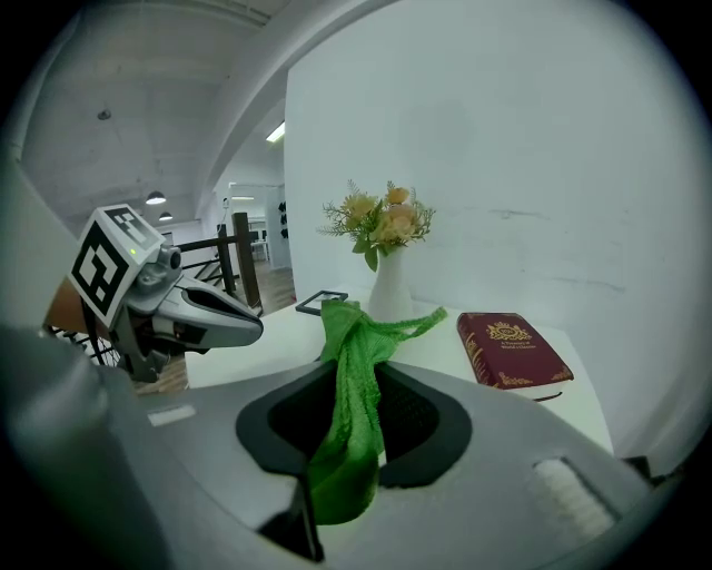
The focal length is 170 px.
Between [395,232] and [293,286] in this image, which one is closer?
[395,232]

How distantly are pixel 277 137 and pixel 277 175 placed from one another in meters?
1.65

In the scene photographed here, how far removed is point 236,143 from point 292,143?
63.14 inches

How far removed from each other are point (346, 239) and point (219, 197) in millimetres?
4862

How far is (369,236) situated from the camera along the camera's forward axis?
288mm

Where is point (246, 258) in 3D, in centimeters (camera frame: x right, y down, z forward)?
(-131.5, -27.1, 179.3)

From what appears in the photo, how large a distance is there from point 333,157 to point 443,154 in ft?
1.41

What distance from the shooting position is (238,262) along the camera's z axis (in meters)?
1.80

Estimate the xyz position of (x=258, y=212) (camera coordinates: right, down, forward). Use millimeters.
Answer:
(-3047, -2169, 4595)

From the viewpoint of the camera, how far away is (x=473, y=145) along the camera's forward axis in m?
0.31

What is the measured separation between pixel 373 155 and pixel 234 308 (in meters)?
0.60

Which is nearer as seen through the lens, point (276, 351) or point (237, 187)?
point (276, 351)

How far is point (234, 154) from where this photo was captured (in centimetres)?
168.3

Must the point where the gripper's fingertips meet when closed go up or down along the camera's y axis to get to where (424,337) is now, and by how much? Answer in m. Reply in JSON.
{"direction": "down", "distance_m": 0.072}

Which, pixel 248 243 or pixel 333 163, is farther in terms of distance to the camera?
pixel 248 243

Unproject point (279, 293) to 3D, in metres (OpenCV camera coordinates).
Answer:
(-1.430, 0.222, 2.973)

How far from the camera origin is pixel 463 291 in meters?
0.43

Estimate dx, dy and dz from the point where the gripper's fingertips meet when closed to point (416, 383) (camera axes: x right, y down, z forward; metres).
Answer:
(0.035, -0.005, -0.038)

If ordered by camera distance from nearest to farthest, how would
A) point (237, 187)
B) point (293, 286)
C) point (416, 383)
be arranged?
point (416, 383) < point (293, 286) < point (237, 187)

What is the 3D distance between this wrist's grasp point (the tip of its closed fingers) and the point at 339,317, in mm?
30

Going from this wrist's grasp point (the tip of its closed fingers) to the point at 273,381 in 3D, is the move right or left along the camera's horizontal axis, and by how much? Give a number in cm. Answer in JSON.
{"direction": "left", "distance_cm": 3.1}

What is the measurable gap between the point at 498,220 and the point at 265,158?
5639mm

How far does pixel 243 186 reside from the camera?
3963mm

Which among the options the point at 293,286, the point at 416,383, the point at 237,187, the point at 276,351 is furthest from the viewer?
the point at 237,187

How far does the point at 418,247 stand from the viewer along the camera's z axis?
19.27 inches

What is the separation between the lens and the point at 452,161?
362mm

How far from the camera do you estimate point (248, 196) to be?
418.1 cm
